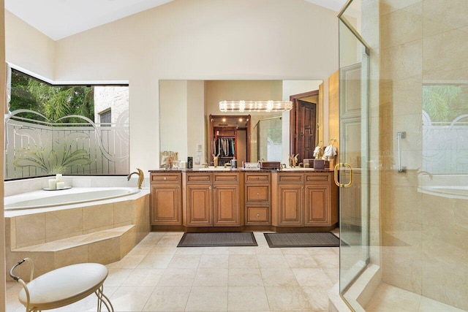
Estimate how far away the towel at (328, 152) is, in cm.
353.3
